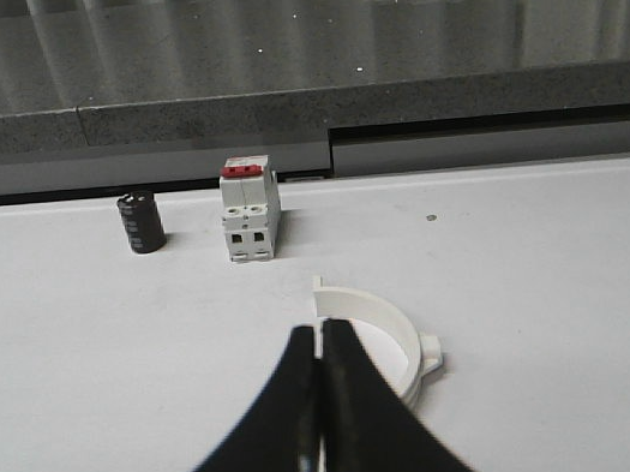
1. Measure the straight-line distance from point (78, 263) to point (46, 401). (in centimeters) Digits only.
15.8
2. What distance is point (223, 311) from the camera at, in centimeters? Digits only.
42.4
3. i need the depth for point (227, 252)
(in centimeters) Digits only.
49.0
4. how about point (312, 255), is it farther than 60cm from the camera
no
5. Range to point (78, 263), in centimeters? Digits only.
50.2
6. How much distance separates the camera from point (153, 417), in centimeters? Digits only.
34.8
